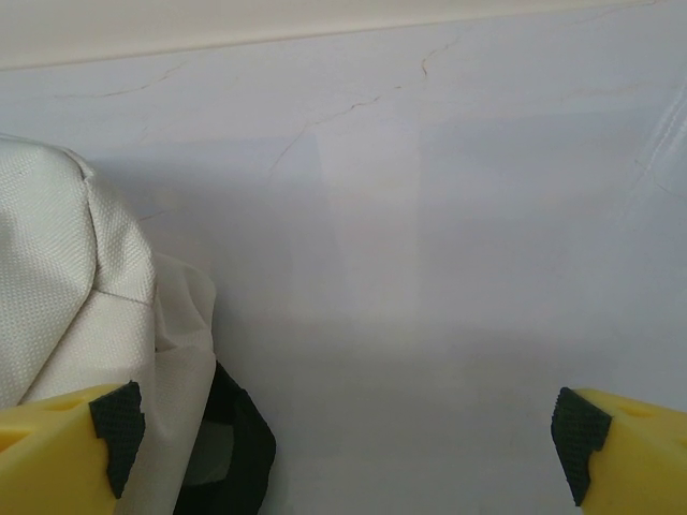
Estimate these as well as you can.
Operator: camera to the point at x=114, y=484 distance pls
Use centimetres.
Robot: 8.6
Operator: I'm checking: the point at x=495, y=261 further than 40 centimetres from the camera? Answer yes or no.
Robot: no
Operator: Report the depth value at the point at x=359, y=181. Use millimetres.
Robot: 242
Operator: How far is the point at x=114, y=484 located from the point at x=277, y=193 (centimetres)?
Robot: 17.9
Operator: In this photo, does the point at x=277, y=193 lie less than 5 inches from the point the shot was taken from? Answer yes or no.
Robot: no
